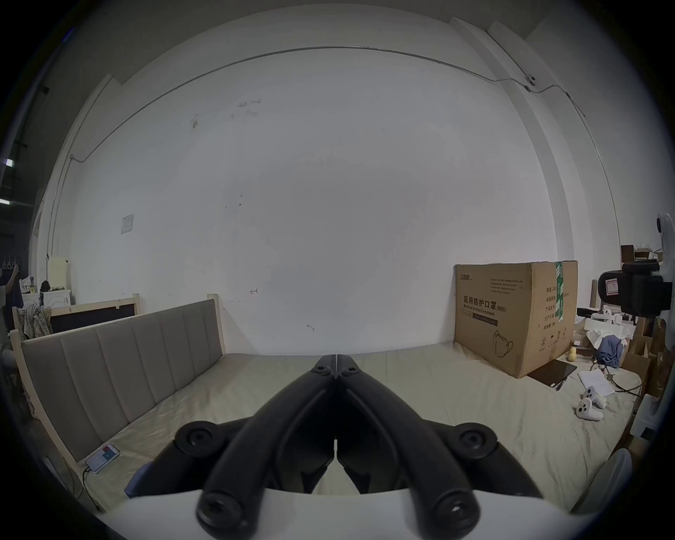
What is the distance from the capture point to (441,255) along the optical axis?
3.780ft

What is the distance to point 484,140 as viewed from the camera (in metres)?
1.140

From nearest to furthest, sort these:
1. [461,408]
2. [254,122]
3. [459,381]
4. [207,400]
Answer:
1. [461,408]
2. [207,400]
3. [459,381]
4. [254,122]

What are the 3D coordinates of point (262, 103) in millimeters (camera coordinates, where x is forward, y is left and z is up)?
(1129, 595, 1313)

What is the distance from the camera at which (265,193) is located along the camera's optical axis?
1134 mm

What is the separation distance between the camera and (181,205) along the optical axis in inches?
44.16

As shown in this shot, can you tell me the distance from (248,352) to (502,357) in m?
1.429

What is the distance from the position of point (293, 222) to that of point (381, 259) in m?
0.566

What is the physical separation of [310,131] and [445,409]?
5.394 feet

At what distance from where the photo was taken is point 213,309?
1054 millimetres

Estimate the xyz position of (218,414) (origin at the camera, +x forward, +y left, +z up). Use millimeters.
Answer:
(503, 421, -509)

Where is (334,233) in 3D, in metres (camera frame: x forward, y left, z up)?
(1.142, 0.022, 0.213)

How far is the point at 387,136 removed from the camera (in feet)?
3.739

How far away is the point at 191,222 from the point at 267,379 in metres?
1.134

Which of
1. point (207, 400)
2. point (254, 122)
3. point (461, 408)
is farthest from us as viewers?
point (254, 122)

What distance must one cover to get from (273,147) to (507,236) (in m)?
1.822

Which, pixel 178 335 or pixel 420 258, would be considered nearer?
pixel 178 335

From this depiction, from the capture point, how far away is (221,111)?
3.682ft

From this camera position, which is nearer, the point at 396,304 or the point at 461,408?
the point at 461,408

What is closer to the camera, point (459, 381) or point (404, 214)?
point (459, 381)

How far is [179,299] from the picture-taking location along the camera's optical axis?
1.124 meters

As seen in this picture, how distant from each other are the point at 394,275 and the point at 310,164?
86.1cm

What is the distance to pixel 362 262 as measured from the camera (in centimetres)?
114.5
